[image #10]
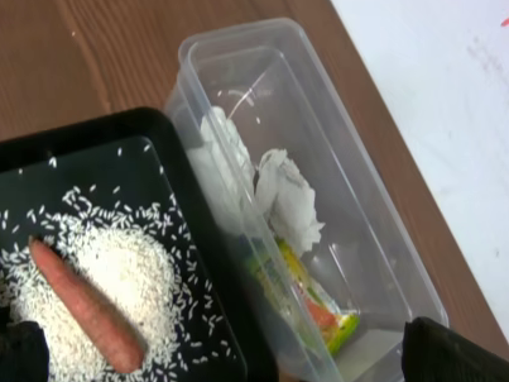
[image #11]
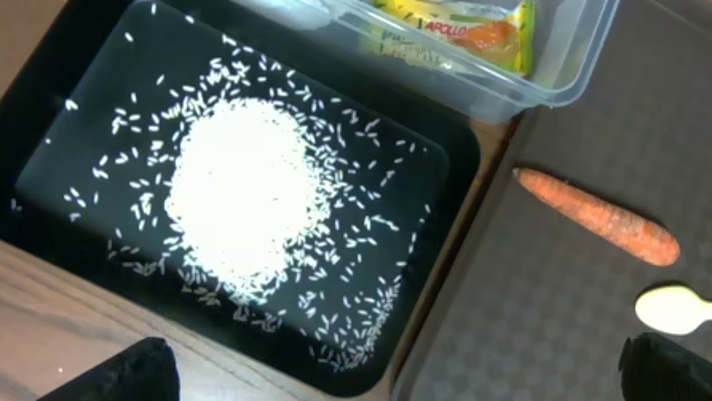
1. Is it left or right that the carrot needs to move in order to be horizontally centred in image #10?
Right
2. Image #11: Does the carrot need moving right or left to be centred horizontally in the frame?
Left
